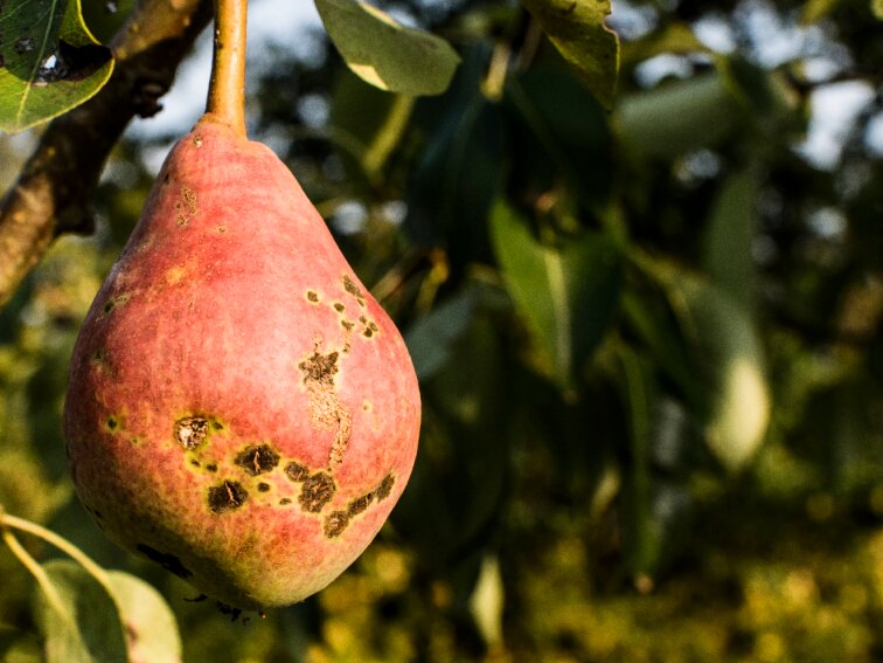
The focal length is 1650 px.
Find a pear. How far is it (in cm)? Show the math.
Position in the image: (240, 385)
Endpoints: (208, 115), (264, 606)
Span in pixels = sqrt((264 - 208)^2 + (606 - 115)^2) = 494 px
Real span: about 7.5 cm
Distance = focal length * real span / span in pixels = 1650 * 7.5 / 494 = 25.1 cm
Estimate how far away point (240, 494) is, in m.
0.247
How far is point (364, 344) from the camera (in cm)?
25.5
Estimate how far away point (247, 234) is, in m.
0.260
